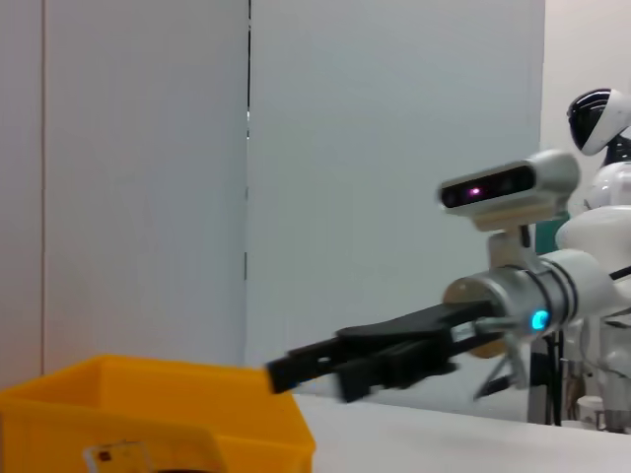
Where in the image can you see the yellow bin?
(149, 419)

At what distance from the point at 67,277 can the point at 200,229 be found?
0.243 metres

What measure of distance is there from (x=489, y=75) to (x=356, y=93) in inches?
6.90

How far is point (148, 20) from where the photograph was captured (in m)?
0.630

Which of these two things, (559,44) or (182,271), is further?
(559,44)

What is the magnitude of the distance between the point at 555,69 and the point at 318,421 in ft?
7.733

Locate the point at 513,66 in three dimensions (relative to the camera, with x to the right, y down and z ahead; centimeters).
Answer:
(26.3, -22.2, 77.9)

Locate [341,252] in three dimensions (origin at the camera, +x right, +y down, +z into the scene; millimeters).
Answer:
(47, 19, 851)

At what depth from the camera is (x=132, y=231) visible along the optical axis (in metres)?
0.617

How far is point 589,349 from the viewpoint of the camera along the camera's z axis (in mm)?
1875

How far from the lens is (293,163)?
0.861 m

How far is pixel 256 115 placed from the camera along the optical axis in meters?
0.870

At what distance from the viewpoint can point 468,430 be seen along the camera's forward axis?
28.98 inches

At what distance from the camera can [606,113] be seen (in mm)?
2038

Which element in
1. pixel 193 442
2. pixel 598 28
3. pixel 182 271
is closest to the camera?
pixel 193 442

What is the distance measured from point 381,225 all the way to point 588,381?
187.2 centimetres

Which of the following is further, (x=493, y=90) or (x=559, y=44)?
(x=559, y=44)

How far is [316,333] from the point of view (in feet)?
2.846
